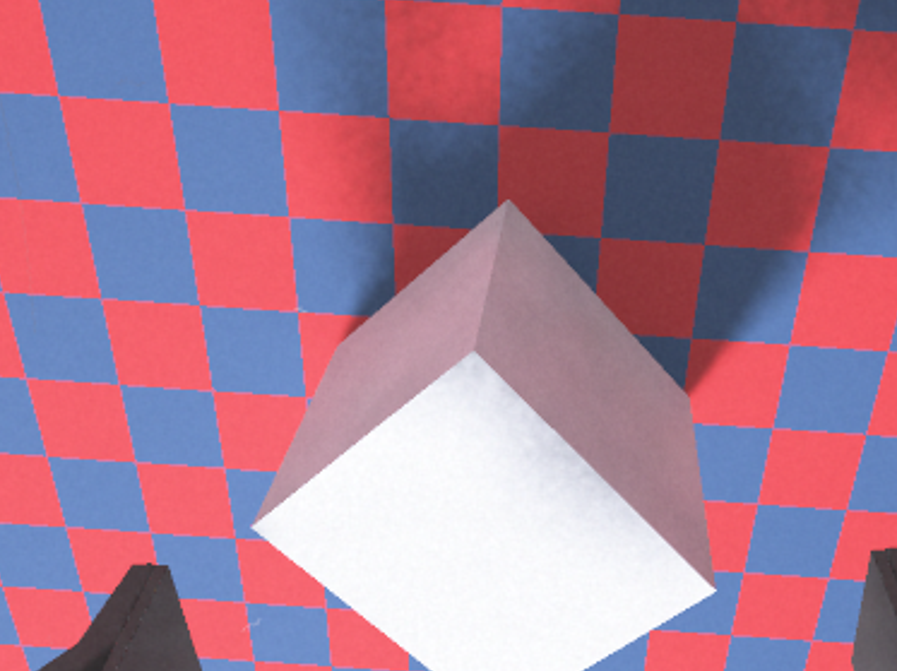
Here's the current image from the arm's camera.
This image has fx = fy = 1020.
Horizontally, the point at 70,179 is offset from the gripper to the left.
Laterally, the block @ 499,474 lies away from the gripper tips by 0.3 cm left.
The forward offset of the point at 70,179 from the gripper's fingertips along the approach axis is 6.8 cm.
